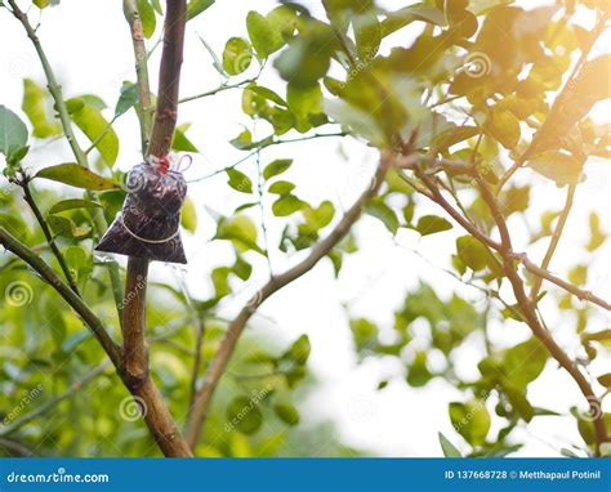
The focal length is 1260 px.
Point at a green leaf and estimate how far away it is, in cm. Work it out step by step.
Position in the image: (76, 177)
Endpoints: (40, 170), (119, 187)
Apparent size = √((119 - 40)² + (187 - 170)²) = 81 px
Real size ≈ 7.1 cm
Distance = focal length · real size / apparent size = 1260 · 7.1 / 81 = 110.4 cm
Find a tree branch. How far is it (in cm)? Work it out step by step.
Position in the image: (267, 294)
Endpoints: (187, 441), (388, 155)
Apparent size = √((388 - 187)² + (441 - 155)²) = 350 px
Real size ≈ 37.4 cm
Distance = focal length · real size / apparent size = 1260 · 37.4 / 350 = 134.6 cm
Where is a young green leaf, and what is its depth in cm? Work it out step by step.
Position in the image: (94, 128)
Endpoints: (74, 98), (116, 159)
Apparent size = √((116 - 74)² + (159 - 98)²) = 74 px
Real size ≈ 7.7 cm
Distance = focal length · real size / apparent size = 1260 · 7.7 / 74 = 131.1 cm
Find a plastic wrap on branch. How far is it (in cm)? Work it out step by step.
Position in the image: (150, 215)
Endpoints: (138, 256), (165, 157)
Apparent size = √((165 - 138)² + (256 - 157)²) = 103 px
Real size ≈ 9.4 cm
Distance = focal length · real size / apparent size = 1260 · 9.4 / 103 = 115.0 cm
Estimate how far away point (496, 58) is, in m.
1.025
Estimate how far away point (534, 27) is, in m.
1.001
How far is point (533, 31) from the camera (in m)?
1.003
